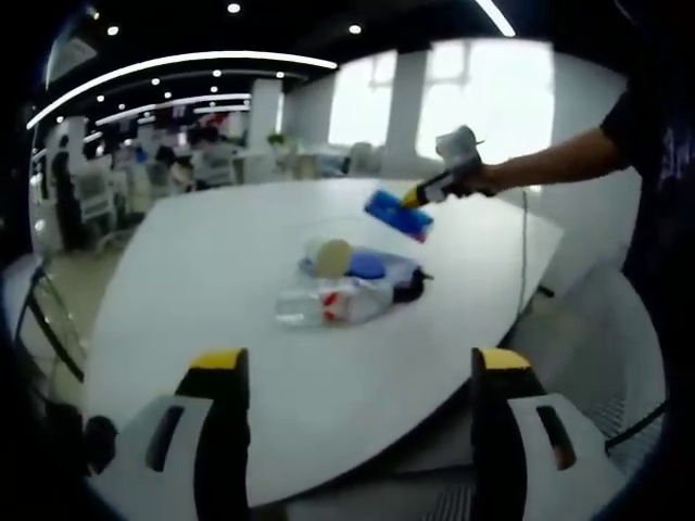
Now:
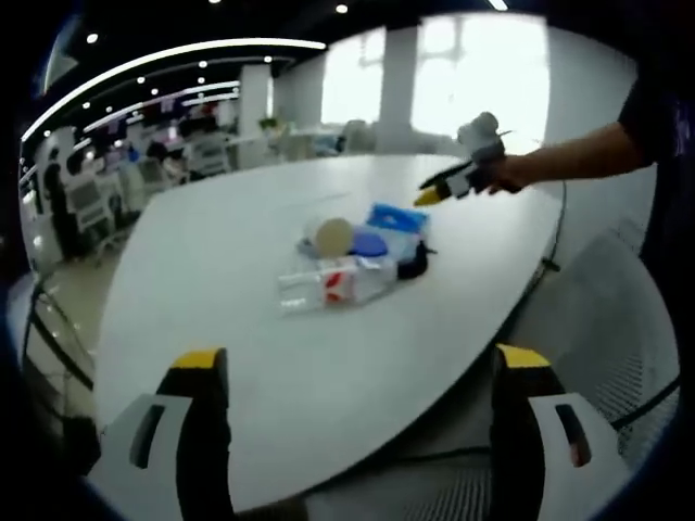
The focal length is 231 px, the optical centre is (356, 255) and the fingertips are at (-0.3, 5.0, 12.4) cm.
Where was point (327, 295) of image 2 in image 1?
[324, 313]
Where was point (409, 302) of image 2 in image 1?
[404, 324]
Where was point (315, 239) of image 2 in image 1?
[316, 258]
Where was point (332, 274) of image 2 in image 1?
[330, 293]
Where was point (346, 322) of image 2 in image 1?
[342, 340]
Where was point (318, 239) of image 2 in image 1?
[319, 259]
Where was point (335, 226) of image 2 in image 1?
[335, 247]
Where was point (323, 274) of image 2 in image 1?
[321, 292]
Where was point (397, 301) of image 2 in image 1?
[392, 322]
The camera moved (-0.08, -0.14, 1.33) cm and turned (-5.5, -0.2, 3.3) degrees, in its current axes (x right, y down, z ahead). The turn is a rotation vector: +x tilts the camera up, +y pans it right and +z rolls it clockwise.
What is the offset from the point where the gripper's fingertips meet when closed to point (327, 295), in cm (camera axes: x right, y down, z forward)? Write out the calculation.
In image 1: (324, 313)
Lens distortion: small
Corrected for the turn = (324, 313) rotated by (5.5, 0.2, -3.3) degrees = (328, 292)
Parallax in y = 292 - 295 = -3 px, too small to triangulate
Estimated depth: about 31.0 cm
Right of the camera = (x - centre x) * depth / focal length = (327 - 356) * 31.0 / 231 = -3.9 cm
Down from the camera = (y - centre y) * depth / focal length = (295 - 255) * 31.0 / 231 = 5.4 cm
From the fingertips = (right, down, depth) - fingertips = (-3.9, 5.4, 31.0) - (-0.3, 5.0, 12.4) = (-3.6, 0.4, 18.6) cm
Between the fingers? no
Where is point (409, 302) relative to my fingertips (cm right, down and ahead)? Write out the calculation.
In image 1: (404, 324)
Lens distortion: small
Corrected for the turn = (404, 324) rotated by (5.5, 0.2, -3.3) degrees = (407, 298)
Parallax in y = 298 - 302 = -4 px, too small to triangulate
Estimated depth: about 34.1 cm
Right of the camera: about 8.1 cm
Down from the camera: about 7.1 cm
From the fingertips = (right, down, depth) - fingertips = (8.1, 7.1, 34.1) - (-0.3, 5.0, 12.4) = (8.4, 2.1, 21.7) cm
Between the fingers? no
